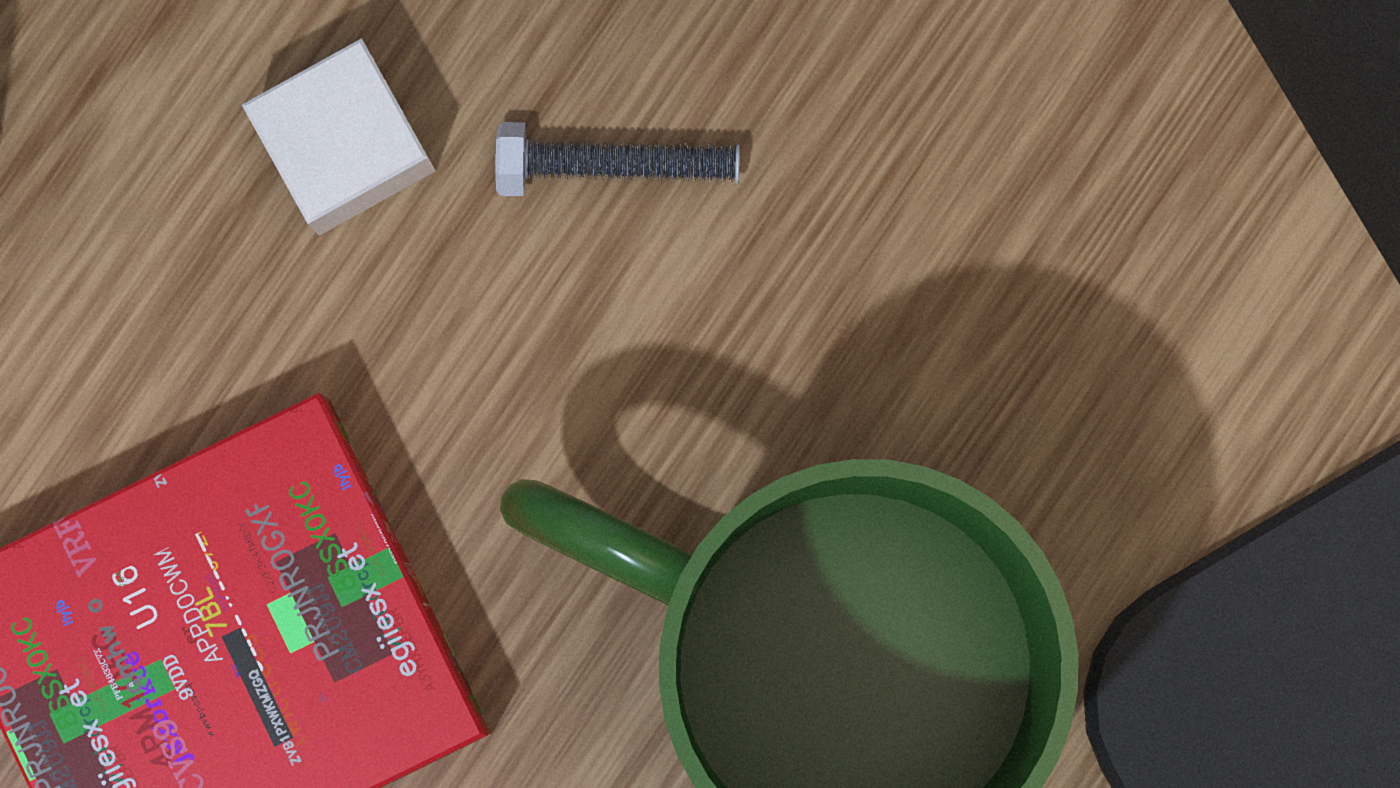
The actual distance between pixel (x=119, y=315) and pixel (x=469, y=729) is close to 0.110 metres.
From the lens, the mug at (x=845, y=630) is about 0.918 metres away.
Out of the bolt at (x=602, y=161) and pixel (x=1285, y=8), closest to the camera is pixel (x=1285, y=8).
